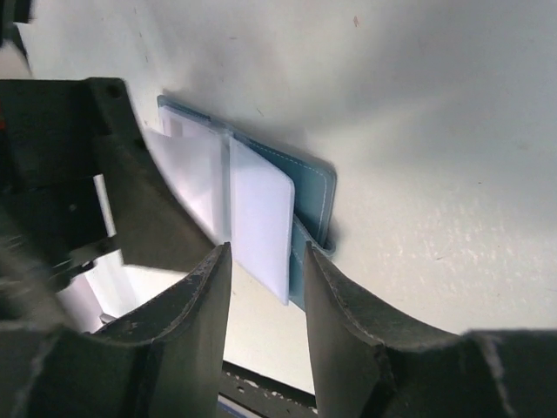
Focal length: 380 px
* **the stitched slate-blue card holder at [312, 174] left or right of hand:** right
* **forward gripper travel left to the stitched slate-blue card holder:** 5.6 centimeters
